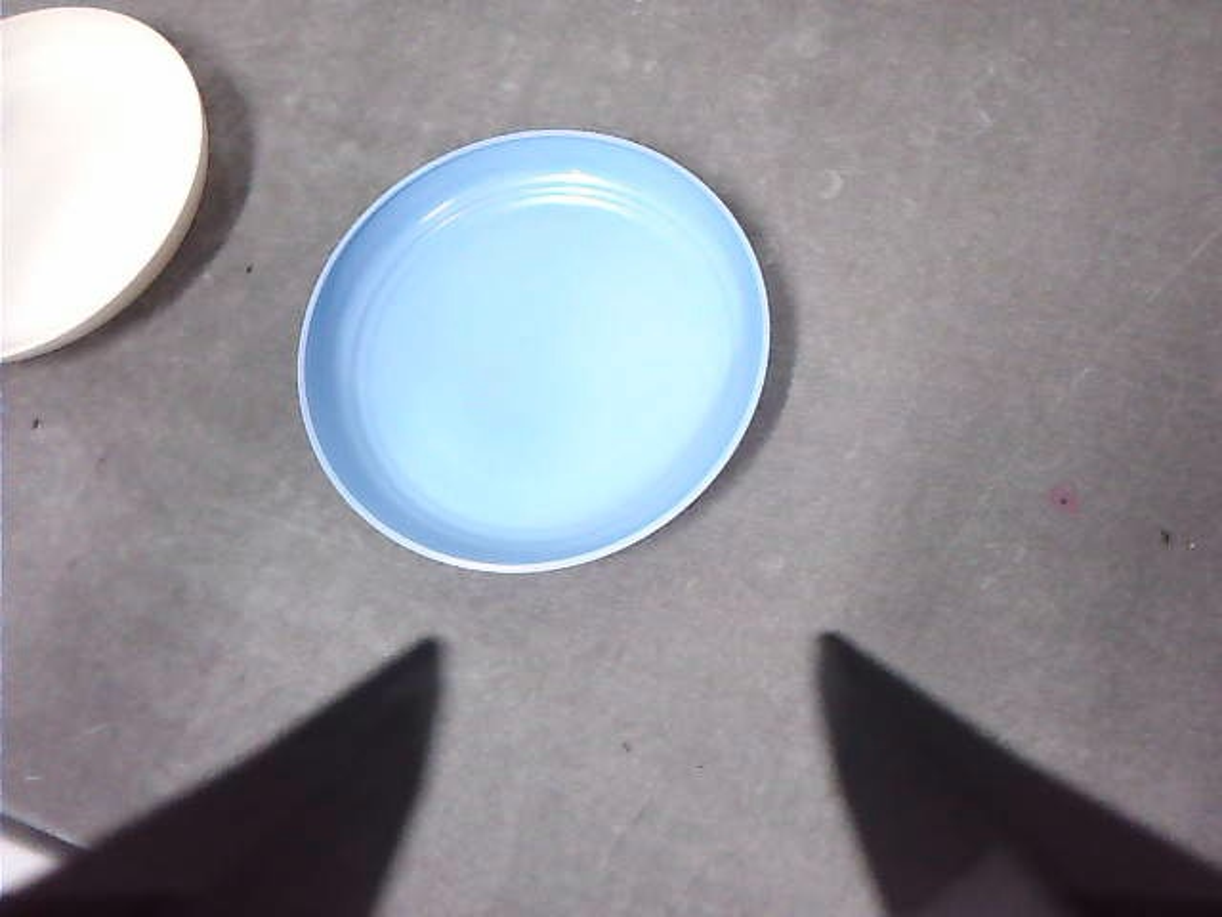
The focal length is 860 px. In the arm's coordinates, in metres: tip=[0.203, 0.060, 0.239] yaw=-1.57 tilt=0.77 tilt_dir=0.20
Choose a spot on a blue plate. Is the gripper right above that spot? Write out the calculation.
Blue plate: pixel (531, 362)
Spot straight below the gripper: (730, 748)
Error right in the picture ≈ -0.080 m
Error up in the picture ≈ 0.160 m
Picture right, in the arm's axes = (cos(yaw), sin(yaw)) = (cos(-1.57), sin(-1.57)) = (0.001, -1.000)
Picture up, in the arm's axes = (-sin(yaw), cos(yaw)) = (1.000, 0.001)
Move = error right × picture right + error up × picture up = -0.080 × (0.001, -1.000) + 0.160 × (1.000, 0.001) = (0.160, 0.080) m
New position = tip + move = (0.203, 0.060) + (0.160, 0.080) = (0.363, 0.140) m
Distance to move = √(0.160² + 0.080²) = 0.179 m
Lined up (within 0.02 m)? 0.179 ≥ 0.02, so no
